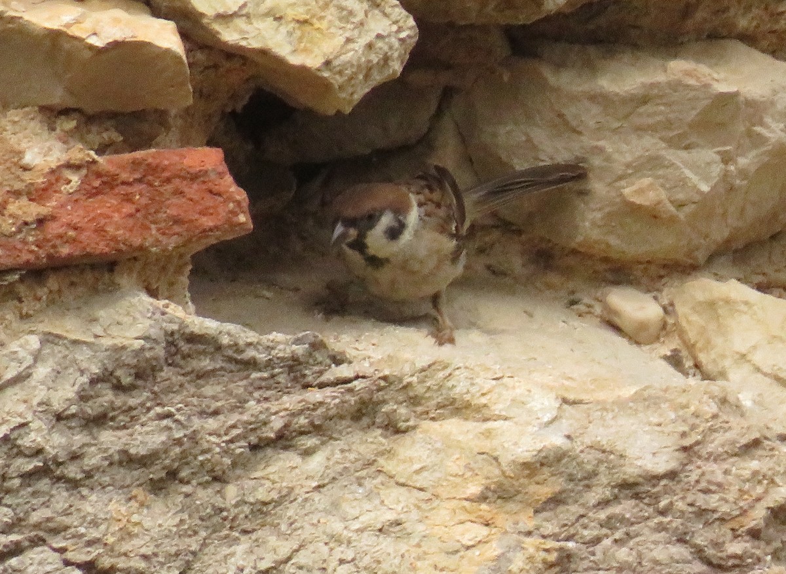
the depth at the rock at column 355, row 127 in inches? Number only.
23.6
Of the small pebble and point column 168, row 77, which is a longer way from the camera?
small pebble
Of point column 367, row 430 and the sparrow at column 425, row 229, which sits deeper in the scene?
sparrow at column 425, row 229
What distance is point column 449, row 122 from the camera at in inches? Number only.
23.0
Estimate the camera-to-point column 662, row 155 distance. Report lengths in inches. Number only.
21.1
